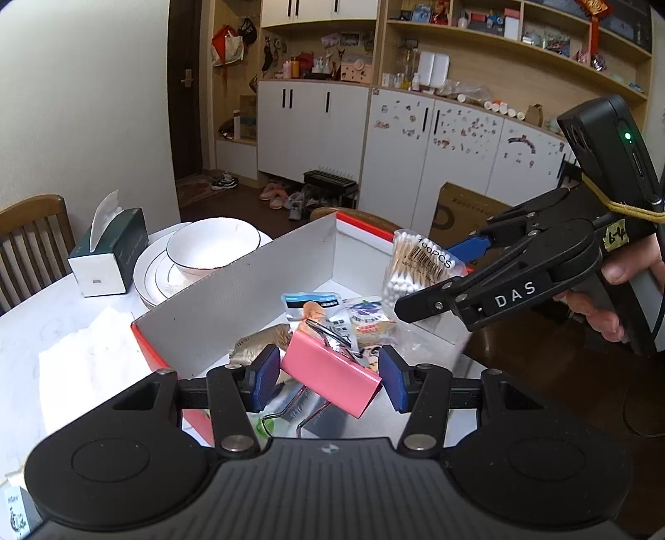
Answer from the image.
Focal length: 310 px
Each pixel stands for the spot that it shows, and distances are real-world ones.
Going straight from point (236, 328) to point (385, 206) covers 71 in.
Along the camera's viewing axis, point (267, 186) is 97 in out.
From where the picture was taken, point (303, 382) is about 6 in away.
Looking at point (215, 152) and point (236, 328), the camera sits closer to point (236, 328).
From the camera's viewpoint, the farther of point (486, 469) and point (292, 384) is point (292, 384).
